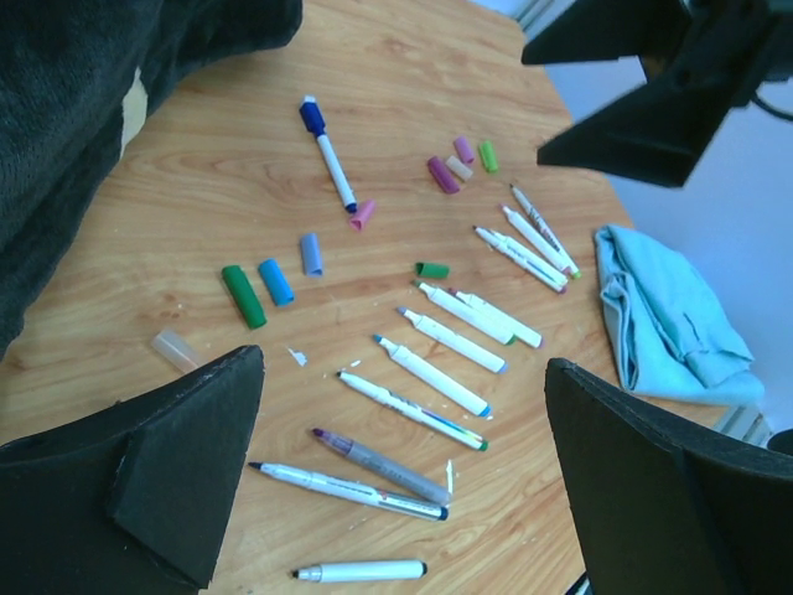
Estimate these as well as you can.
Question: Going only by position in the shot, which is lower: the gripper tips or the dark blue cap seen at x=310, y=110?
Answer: The gripper tips.

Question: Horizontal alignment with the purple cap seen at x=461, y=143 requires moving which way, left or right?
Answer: Right.

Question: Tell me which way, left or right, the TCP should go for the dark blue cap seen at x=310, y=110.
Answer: Left.

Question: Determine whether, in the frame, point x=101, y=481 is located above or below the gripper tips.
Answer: Below.

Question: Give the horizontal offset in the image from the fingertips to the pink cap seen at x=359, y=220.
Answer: Left: 4.0cm.

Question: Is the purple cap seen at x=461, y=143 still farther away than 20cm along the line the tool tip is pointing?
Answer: Yes.

